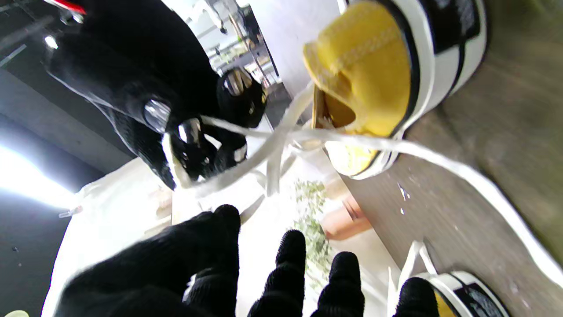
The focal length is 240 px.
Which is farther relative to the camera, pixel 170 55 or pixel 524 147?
pixel 170 55

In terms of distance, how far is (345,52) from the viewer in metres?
0.090

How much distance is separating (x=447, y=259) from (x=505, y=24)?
0.697ft

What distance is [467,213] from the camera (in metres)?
0.160

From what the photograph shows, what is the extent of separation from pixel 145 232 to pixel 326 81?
83.4cm

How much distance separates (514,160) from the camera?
10.5 centimetres

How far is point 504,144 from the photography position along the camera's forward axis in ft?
0.349

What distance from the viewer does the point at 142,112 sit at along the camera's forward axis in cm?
11.7

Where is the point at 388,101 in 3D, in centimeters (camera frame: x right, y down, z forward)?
(4.8, -2.9, 9.9)

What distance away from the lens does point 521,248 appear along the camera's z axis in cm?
12.5

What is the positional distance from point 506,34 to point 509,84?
1.9cm

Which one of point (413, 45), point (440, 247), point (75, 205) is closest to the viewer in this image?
point (413, 45)

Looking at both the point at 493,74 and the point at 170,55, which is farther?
the point at 170,55

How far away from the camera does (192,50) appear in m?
0.165

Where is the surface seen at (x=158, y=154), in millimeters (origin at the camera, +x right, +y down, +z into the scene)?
(-81, -12, 169)

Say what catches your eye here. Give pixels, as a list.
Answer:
- lace [273,145]

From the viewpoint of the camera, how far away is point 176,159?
0.126 metres

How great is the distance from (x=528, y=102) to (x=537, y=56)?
0.018 m
